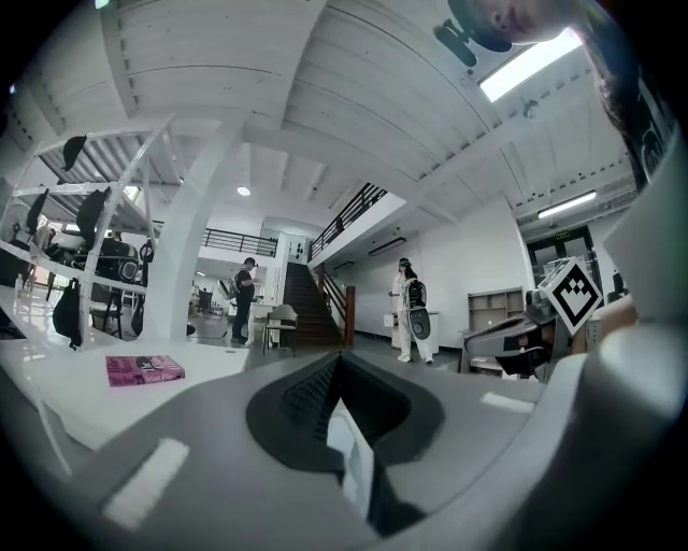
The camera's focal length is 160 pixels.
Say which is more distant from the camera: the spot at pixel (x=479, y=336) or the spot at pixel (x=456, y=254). the spot at pixel (x=456, y=254)
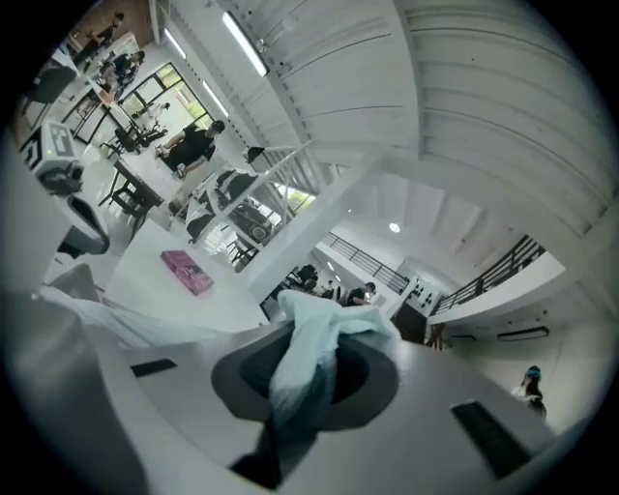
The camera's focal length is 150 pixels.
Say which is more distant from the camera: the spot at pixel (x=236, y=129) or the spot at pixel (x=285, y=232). the spot at pixel (x=236, y=129)
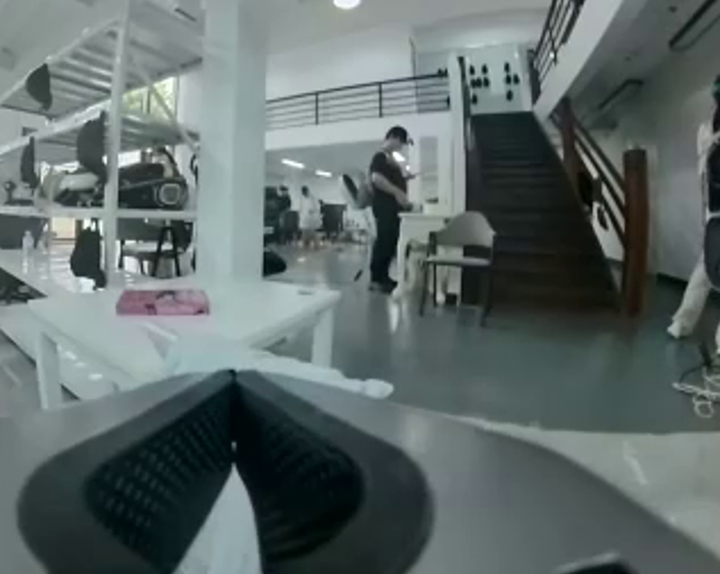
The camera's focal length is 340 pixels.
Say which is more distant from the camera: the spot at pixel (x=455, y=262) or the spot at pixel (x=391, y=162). the spot at pixel (x=391, y=162)
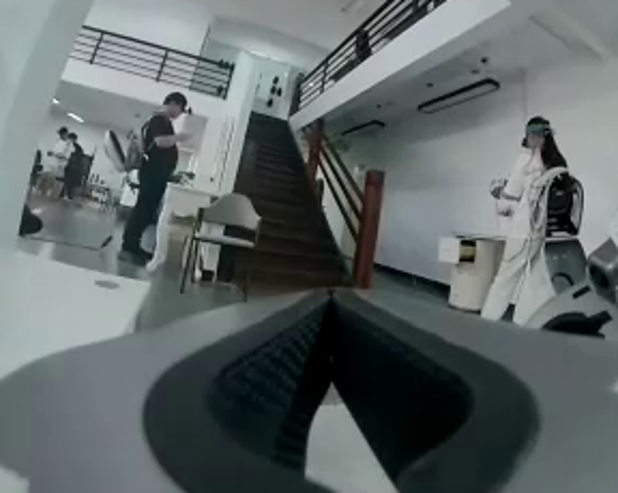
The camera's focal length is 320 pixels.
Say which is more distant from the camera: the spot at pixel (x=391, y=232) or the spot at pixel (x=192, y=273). the spot at pixel (x=391, y=232)
